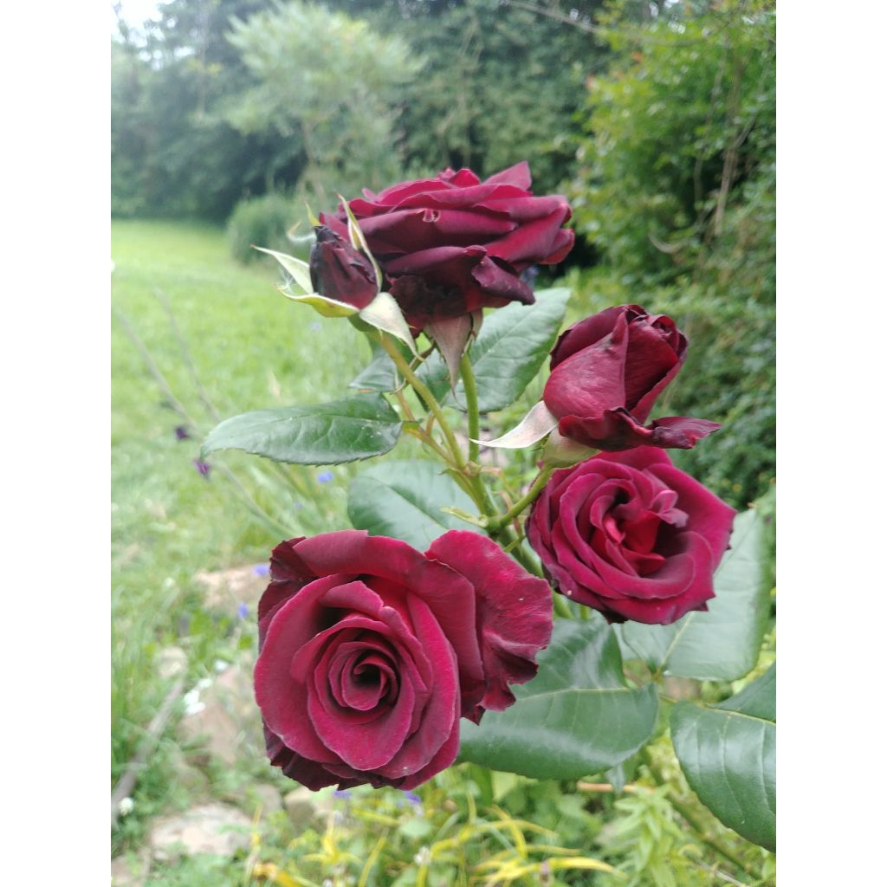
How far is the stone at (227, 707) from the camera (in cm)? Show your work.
Edge pixels: (222, 662), (223, 765)
Actual span ≈ 21.3 cm
Span in the image = √((223 - 222)² + (765 - 662)²) = 103 px
Focal length ≈ 680 px
Distance from the camera = focal length × actual span / span in the image = 680 × 21.3 / 103 = 140.6 cm
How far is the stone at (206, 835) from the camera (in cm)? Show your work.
Edge pixels: (149, 833), (251, 828)
Actual span ≈ 17.8 cm
Span in the image = √((251 - 149)² + (833 - 828)²) = 102 px
Distance from the camera = focal length × actual span / span in the image = 680 × 17.8 / 102 = 118.7 cm
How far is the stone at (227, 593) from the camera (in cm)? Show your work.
Edge pixels: (194, 579), (269, 579)
Actual span ≈ 19.8 cm
Span in the image = 269 - 194 = 75 px
Distance from the camera = focal length × actual span / span in the image = 680 × 19.8 / 75 = 179.5 cm
